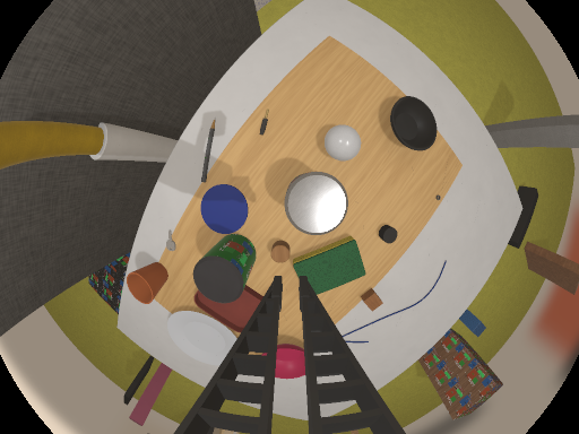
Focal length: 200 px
Please tell me the depth of the coaster seen at (224,208) as seen from the camera. Answer: Approximately 330 mm.
Which is further off, the cylinder seen at (281,251) or the ball seen at (343,142)? Answer: It's the cylinder.
Quick one: depth of the sponge seen at (331,265)? Answer: Roughly 324 mm from the viewpoint.
Verify: the can seen at (316,202) has smaller depth from the camera than the plug seen at (264,123). Answer: Yes.
Which one is closer to the lens, the spot at (385,25) or the spot at (487,215), in this image? Answer: The spot at (385,25) is in front.
Give me the direct distance from the can seen at (316,202) to the cylinder seen at (281,251). Answer: I get 130 mm.
